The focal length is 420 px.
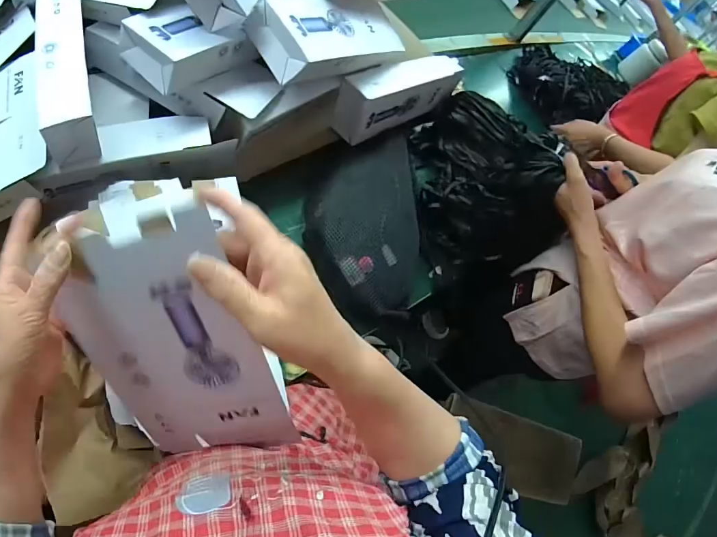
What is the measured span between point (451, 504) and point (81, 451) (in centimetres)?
39.0

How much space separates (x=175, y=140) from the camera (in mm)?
431

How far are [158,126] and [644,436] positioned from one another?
7.953ft

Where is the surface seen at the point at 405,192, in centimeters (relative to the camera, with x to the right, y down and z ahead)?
(6.8, -10.6, 58.3)

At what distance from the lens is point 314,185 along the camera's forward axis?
2.012ft

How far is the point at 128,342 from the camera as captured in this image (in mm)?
284

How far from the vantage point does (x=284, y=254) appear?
0.246 m

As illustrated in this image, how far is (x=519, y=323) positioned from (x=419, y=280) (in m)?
0.177

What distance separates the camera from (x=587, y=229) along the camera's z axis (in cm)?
48.0

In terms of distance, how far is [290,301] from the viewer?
237 mm

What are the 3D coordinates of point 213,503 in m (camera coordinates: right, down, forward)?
(-0.101, 0.170, 0.259)

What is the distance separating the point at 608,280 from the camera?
0.454m

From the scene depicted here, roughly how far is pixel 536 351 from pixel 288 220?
16.94 inches

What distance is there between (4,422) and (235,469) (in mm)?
195

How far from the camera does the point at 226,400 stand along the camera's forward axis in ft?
1.117

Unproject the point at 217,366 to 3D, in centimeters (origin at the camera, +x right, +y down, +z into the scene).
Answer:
(-11.0, 7.7, 31.3)

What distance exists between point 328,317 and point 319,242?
11.96 inches

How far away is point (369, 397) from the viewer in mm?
270
